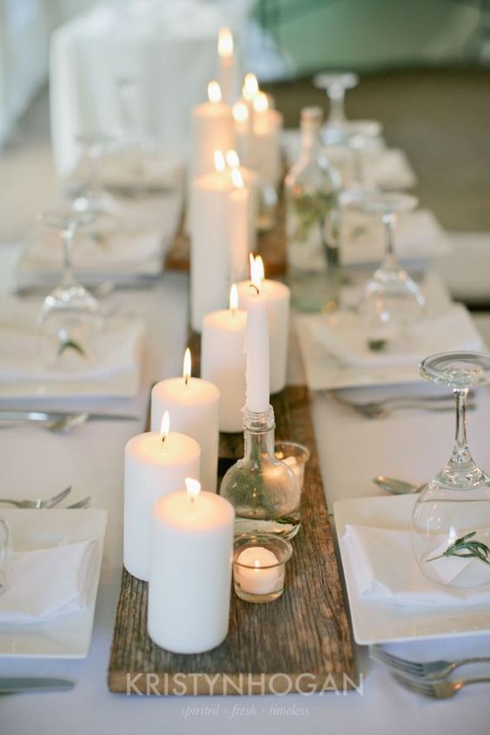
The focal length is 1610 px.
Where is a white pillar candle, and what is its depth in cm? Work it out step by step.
Position in the image: (189, 570)
Edges: (186, 652), (195, 481)
Span in the image = √((195 - 186)² + (652 - 481)²) = 171 px
True span ≈ 14.9 cm
Distance from the camera = focal length · true span / span in the image = 1610 · 14.9 / 171 = 140.3 cm
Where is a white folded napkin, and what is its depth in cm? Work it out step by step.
Position in the image: (407, 353)
Edges: (314, 339), (479, 335)
Span in the image = √((479 - 314)² + (339 - 335)²) = 165 px
True span ≈ 20.8 cm
Distance from the camera = focal length · true span / span in the image = 1610 · 20.8 / 165 = 203.0 cm
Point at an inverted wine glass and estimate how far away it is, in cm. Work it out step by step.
Position in the image: (69, 301)
Edges: (67, 203), (70, 368)
Span in the image = √((70 - 67)² + (368 - 203)²) = 165 px
True span ≈ 21.1 cm
Distance from the camera = focal length · true span / span in the image = 1610 · 21.1 / 165 = 205.9 cm
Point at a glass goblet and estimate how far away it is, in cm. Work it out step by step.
Position in the image: (389, 279)
Edges: (387, 194), (389, 341)
Span in the image = √((389 - 387)² + (341 - 194)²) = 147 px
True span ≈ 19.1 cm
Distance from the camera = focal length · true span / span in the image = 1610 · 19.1 / 147 = 209.2 cm
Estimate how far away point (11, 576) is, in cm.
150.7
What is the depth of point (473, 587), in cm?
150.1
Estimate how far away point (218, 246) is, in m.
1.966
